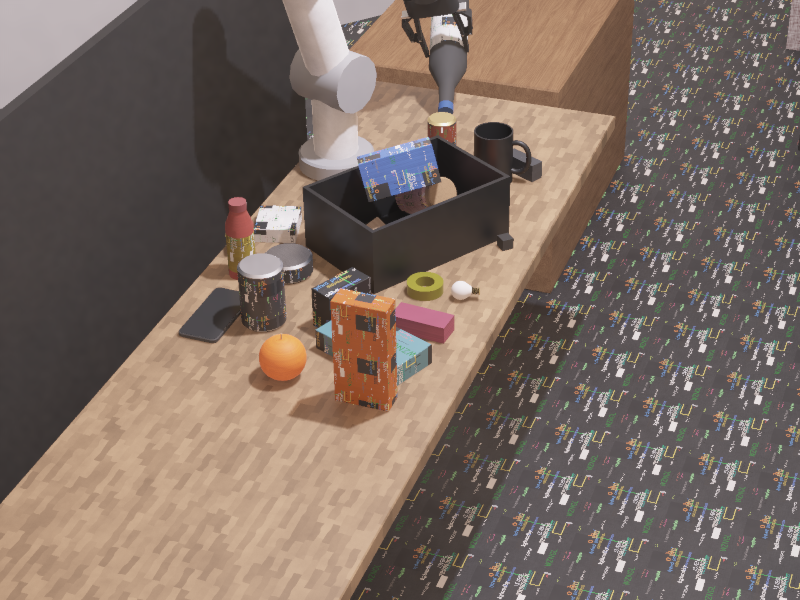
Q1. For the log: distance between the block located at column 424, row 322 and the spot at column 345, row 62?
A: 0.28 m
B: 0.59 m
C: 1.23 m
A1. B

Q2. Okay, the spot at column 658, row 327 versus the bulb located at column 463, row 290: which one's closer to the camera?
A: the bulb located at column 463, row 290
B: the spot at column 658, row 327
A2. A

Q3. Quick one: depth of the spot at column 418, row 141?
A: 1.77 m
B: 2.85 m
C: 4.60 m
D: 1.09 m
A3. B

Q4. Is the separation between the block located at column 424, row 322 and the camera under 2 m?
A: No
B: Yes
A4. A

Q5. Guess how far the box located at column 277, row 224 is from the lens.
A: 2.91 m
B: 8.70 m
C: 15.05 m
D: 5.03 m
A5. A

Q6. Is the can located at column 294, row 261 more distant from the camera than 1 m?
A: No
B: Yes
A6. B

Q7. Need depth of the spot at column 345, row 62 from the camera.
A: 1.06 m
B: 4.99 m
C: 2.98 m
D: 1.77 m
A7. C

